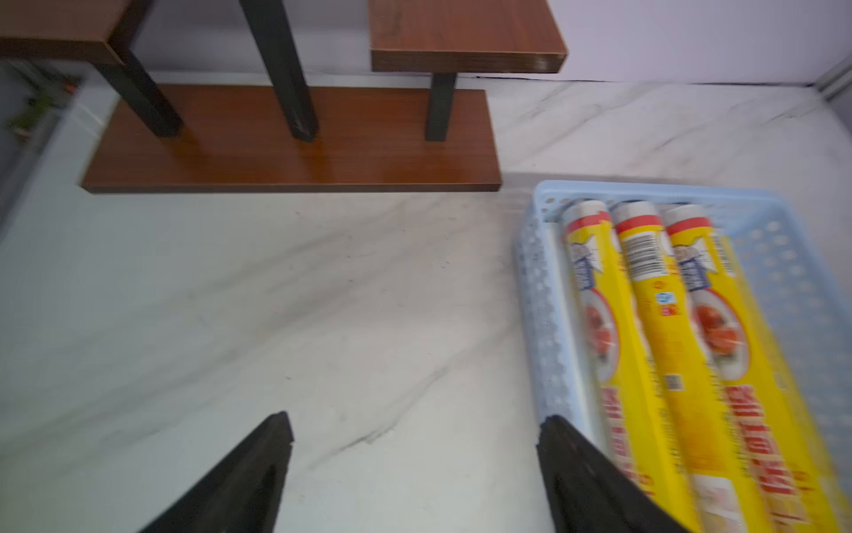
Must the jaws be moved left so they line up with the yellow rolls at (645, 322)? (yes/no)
no
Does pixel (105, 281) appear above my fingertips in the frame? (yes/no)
yes
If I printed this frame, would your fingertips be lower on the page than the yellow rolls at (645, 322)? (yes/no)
yes
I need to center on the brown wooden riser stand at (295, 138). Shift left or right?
left
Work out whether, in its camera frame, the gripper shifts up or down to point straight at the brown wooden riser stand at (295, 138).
up
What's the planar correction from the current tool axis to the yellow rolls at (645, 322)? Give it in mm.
199 mm to the right, 75 mm down
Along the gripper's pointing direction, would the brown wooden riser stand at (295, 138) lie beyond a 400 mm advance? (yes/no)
no
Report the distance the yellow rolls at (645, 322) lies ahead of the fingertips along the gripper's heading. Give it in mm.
150 mm
